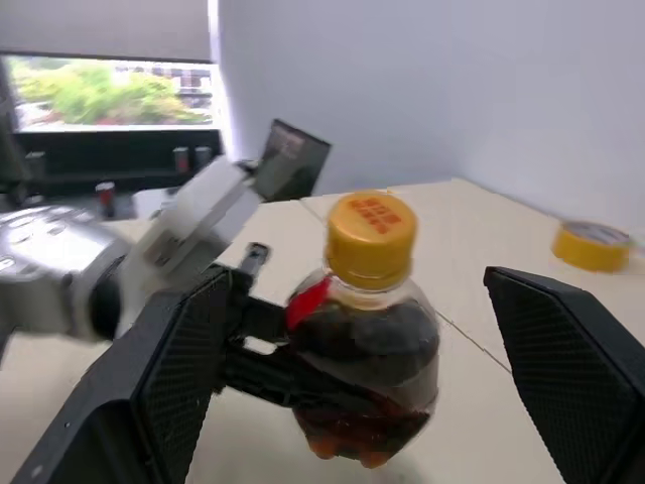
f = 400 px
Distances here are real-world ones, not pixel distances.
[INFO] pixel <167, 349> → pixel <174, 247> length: 9.7 centimeters
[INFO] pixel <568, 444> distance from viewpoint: 7.1 centimeters
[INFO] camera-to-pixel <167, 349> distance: 6.6 centimeters
